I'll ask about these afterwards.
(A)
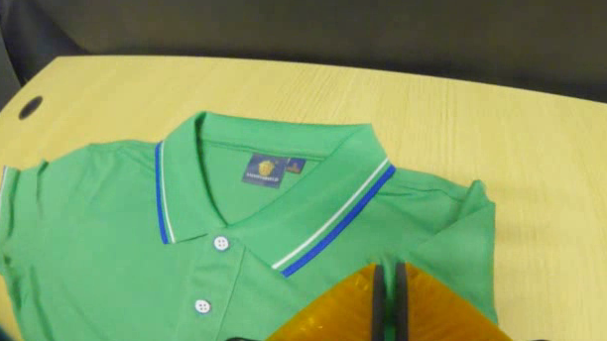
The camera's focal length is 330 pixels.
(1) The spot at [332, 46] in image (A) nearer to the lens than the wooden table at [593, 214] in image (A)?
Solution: No.
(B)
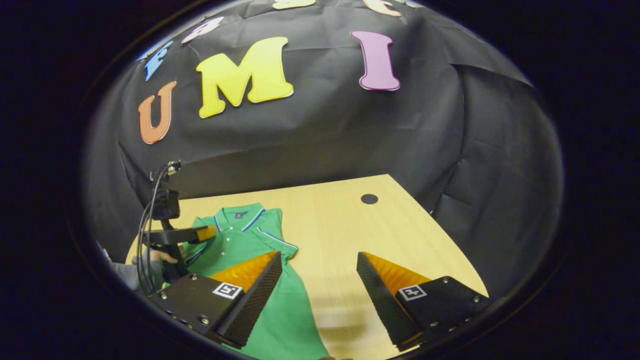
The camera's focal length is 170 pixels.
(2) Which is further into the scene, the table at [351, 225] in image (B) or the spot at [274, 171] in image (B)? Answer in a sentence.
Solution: Comparing the table at [351, 225] in image (B) with the spot at [274, 171] in image (B), the object at greater depth is the spot at [274, 171] in image (B).
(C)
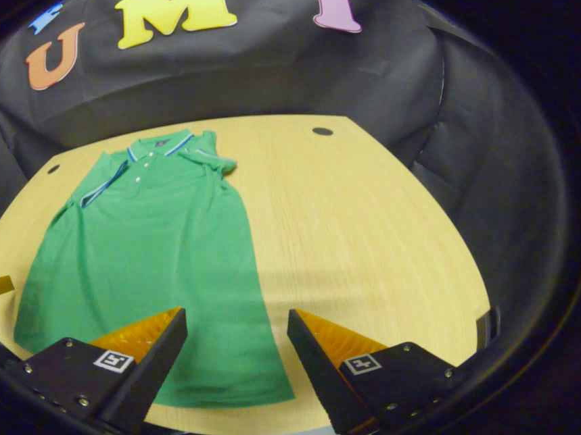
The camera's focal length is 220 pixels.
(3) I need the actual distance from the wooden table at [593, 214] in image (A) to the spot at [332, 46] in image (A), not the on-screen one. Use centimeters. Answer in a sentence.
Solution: From the wooden table at [593, 214] in image (A) to the spot at [332, 46] in image (A) it is 28.3 cm.
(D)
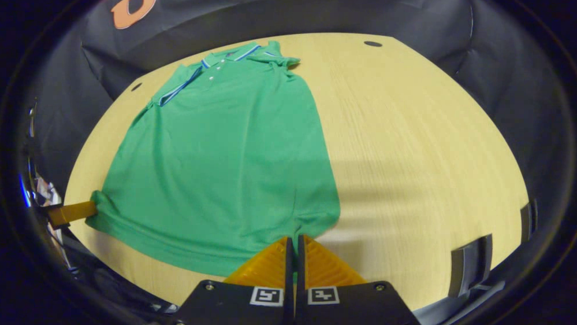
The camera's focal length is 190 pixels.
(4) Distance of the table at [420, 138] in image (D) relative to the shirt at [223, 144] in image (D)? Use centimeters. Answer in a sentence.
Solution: The vector from the shirt at [223, 144] in image (D) to the table at [420, 138] in image (D) has a length of 25.7 cm.
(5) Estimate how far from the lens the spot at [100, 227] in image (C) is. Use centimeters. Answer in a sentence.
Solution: The spot at [100, 227] in image (C) is at a depth of 24.8 cm.
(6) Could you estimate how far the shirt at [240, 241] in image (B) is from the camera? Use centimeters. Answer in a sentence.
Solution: The camera is separated from the shirt at [240, 241] in image (B) by 35.6 cm.
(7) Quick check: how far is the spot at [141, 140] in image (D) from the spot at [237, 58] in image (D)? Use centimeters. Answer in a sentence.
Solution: The distance from the spot at [141, 140] in image (D) to the spot at [237, 58] in image (D) is 32.2 cm.
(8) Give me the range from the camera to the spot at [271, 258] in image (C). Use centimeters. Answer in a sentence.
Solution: Along the camera's viewing axis, the spot at [271, 258] in image (C) is 25.5 cm out.
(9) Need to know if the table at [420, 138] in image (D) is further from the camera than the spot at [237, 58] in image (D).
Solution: No.
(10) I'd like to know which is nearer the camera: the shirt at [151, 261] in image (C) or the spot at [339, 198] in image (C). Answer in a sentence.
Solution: Of the shirt at [151, 261] in image (C) and the spot at [339, 198] in image (C), the shallower in depth is the shirt at [151, 261] in image (C).
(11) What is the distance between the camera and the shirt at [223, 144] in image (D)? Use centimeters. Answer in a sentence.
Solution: The estimated depth of the shirt at [223, 144] in image (D) from the camera is 23.0 cm.
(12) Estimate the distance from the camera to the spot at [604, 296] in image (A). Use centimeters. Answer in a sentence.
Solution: The camera is separated from the spot at [604, 296] in image (A) by 11.4 cm.
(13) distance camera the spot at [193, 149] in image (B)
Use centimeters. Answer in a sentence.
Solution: The image puts the spot at [193, 149] in image (B) at a depth of 47.5 cm.
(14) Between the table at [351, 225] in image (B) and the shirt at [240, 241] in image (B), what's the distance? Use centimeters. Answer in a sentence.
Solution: From the table at [351, 225] in image (B) to the shirt at [240, 241] in image (B) it is 29.1 cm.
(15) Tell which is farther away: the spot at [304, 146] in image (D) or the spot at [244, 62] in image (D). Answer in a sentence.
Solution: For the spot at [304, 146] in image (D) versus the spot at [244, 62] in image (D), the deeper object is the spot at [244, 62] in image (D).
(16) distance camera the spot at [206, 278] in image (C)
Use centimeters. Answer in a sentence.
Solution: The spot at [206, 278] in image (C) has a depth from the camera of 22.4 cm.
